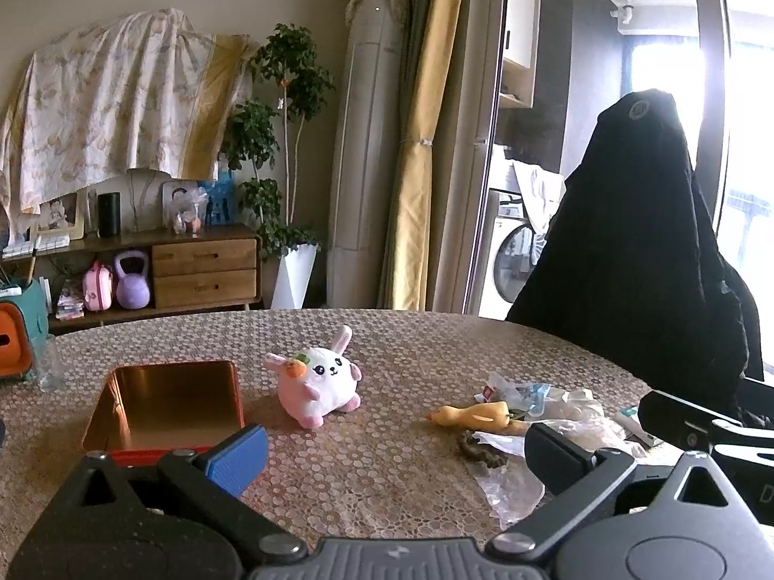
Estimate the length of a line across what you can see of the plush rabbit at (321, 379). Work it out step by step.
Physical span: about 11.1 cm
Edge pixels: (278, 396), (357, 366)
Span in the image = sqrt((357 - 278)^2 + (396 - 366)^2) = 85 px
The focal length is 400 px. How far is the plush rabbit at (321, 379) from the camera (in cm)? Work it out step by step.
Distance = focal length * physical span / span in the image = 400 * 11.1 / 85 = 52.2 cm
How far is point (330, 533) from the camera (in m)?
0.34
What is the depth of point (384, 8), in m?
1.49
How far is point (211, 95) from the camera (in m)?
1.55
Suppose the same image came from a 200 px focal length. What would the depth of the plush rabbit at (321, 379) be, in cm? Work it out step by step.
Distance = focal length * physical span / span in the image = 200 * 11.1 / 85 = 26.1 cm
